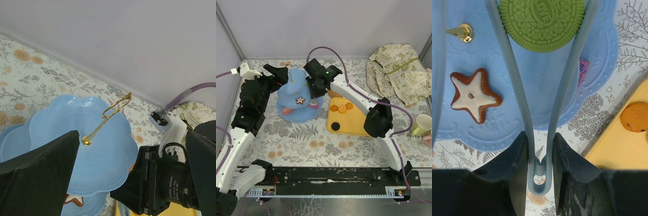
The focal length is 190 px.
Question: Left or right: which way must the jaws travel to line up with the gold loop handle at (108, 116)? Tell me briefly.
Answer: Left, I think.

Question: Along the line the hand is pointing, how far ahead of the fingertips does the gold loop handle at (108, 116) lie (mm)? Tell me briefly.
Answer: The gold loop handle at (108, 116): 116 mm.

